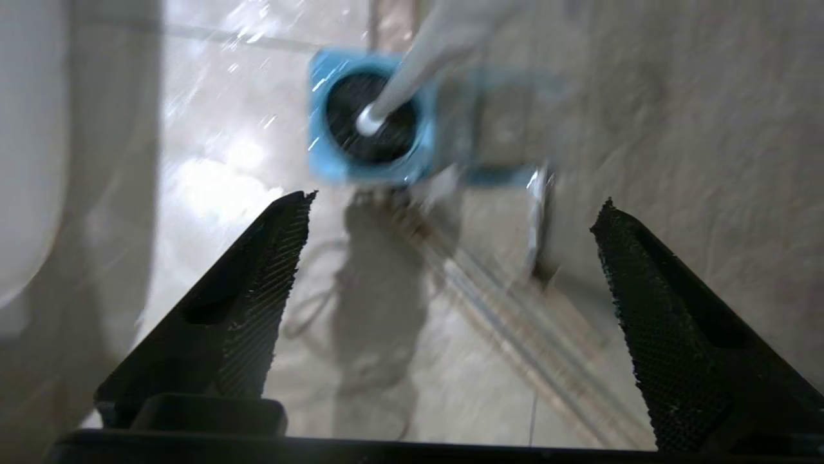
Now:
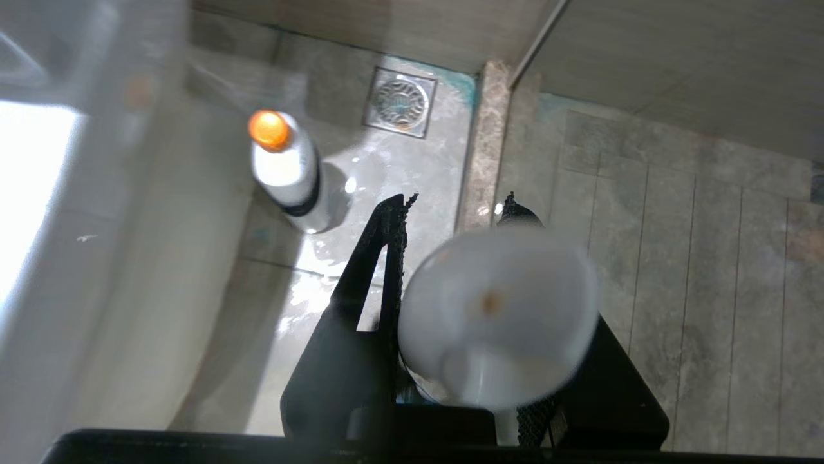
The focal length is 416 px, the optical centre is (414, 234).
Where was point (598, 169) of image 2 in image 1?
out of view
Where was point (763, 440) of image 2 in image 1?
[706, 175]
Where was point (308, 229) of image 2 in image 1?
out of view
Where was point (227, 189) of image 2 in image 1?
out of view
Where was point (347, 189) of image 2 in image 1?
out of view
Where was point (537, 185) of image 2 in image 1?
out of view
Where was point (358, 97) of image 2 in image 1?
out of view
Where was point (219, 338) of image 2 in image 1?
[81, 135]
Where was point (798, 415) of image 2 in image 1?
[740, 147]
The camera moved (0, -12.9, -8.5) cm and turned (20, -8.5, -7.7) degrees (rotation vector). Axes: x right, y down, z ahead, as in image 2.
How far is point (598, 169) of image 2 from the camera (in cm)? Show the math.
In image 1: out of view, so can't triangulate
Depth by eye ≈ 68.3 cm
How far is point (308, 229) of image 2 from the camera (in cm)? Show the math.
In image 1: out of view, so can't triangulate
Depth by eye ≈ 59.5 cm
